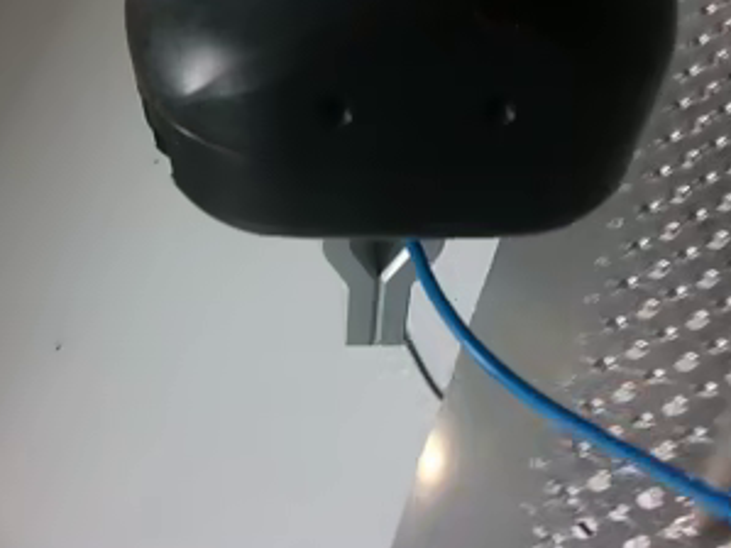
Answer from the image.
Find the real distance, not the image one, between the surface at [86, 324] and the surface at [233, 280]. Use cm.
29.0 centimetres
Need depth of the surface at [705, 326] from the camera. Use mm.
325 millimetres
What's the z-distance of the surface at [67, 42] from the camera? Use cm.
167.7 centimetres
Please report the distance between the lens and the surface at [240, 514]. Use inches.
42.9 inches
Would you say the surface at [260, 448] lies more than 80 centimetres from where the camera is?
yes
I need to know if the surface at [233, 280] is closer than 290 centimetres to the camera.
yes
